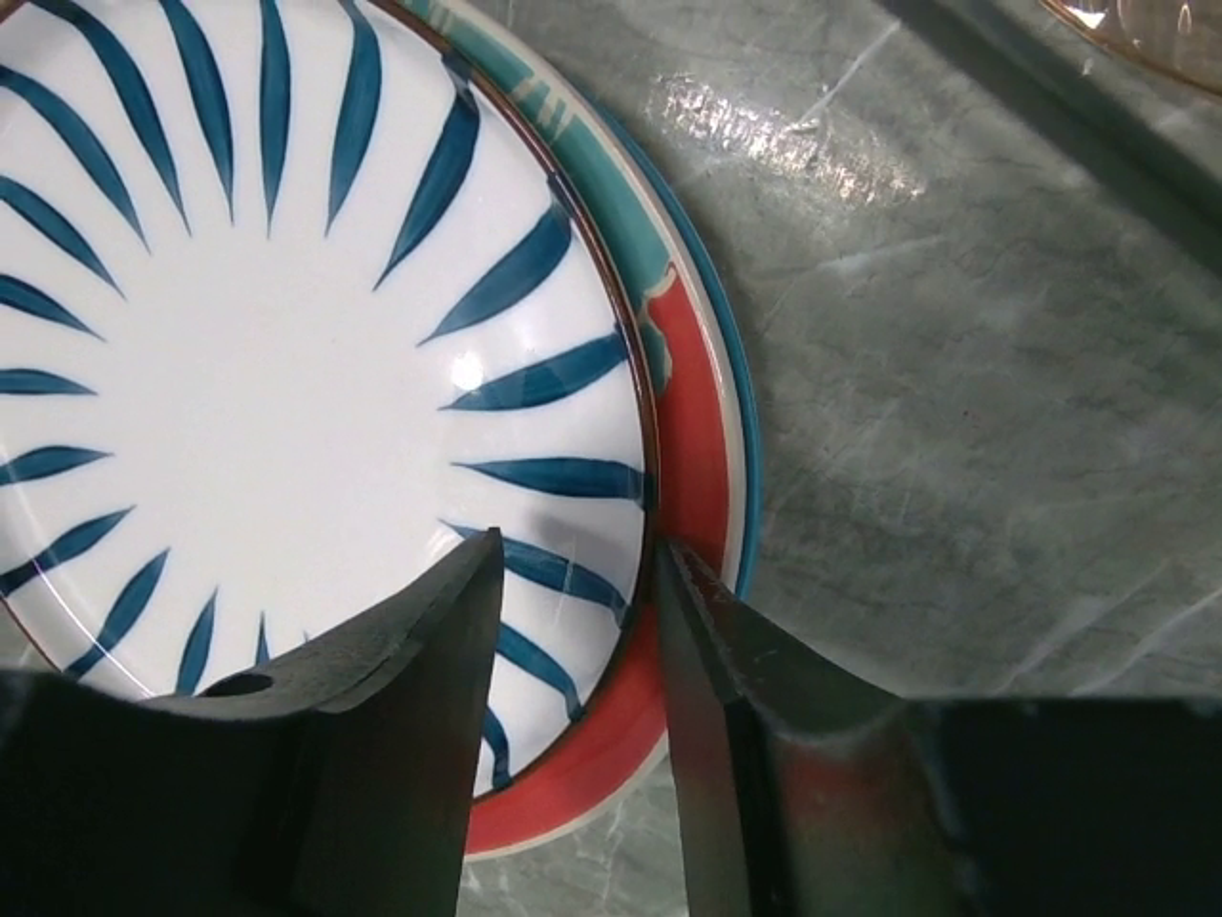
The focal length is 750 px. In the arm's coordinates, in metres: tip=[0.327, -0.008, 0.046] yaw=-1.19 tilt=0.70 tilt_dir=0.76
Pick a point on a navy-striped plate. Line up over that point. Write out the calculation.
Navy-striped plate: pixel (319, 339)
Where the gripper would land: (592, 538)
Error right in the image ~ -0.074 m
Error up in the image ~ 0.038 m
Image right, in the arm's axes = (cos(yaw), sin(yaw)) = (cos(-1.19), sin(-1.19)) = (0.372, -0.928)
Image up, in the arm's axes = (-sin(yaw), cos(yaw)) = (0.928, 0.372)
Move = error right * image right + error up * image up = -0.074 * (0.372, -0.928) + 0.038 * (0.928, 0.372) = (0.008, 0.083) m
Target = tip + move = (0.327, -0.008) + (0.008, 0.083) = (0.335, 0.075) m
Length of the move = sqrt(0.008**2 + 0.083**2) = 0.083 m
Lined up already (within 0.02 m)? 0.083 >= 0.02, so no
